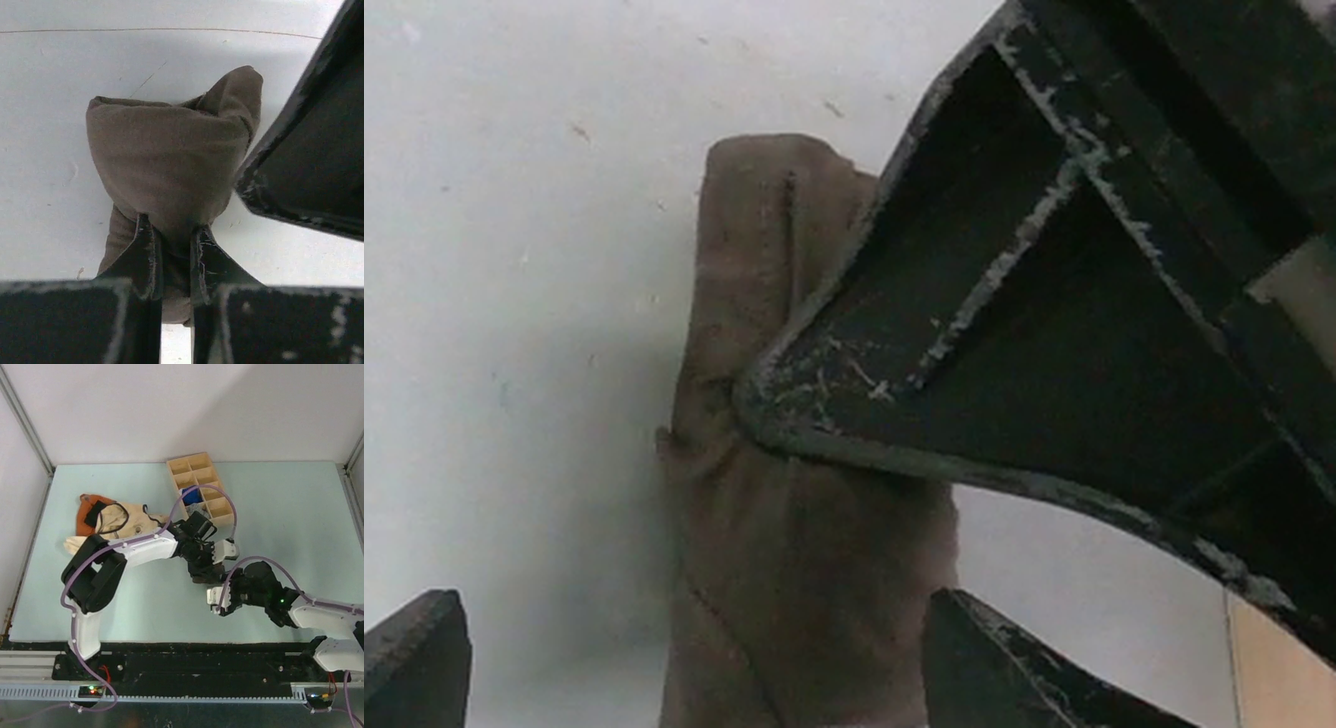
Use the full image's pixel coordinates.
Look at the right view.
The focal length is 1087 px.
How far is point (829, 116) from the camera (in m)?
0.227
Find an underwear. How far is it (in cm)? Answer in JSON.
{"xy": [793, 544], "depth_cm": 17.2}
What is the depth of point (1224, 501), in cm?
12.1
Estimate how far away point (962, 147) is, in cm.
14.9
